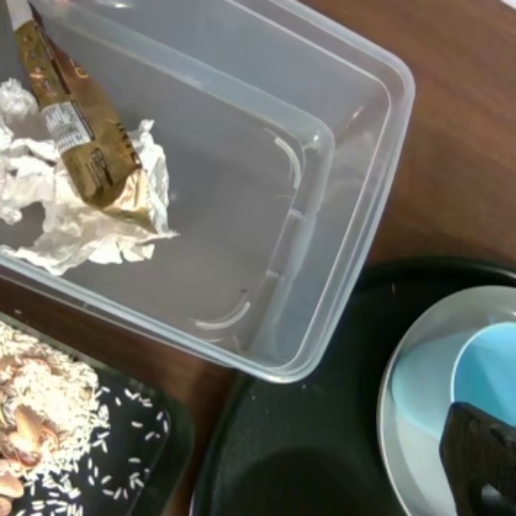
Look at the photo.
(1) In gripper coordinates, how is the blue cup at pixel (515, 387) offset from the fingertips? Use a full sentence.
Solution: Go 17.9 cm to the right, 11.8 cm down and 14.9 cm forward.
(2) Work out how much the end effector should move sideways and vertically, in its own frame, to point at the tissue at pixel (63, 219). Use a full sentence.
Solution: Move the gripper 8.6 cm to the left and 2.2 cm down.
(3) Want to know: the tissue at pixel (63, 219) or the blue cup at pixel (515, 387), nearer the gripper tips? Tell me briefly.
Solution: The nearer one: the tissue.
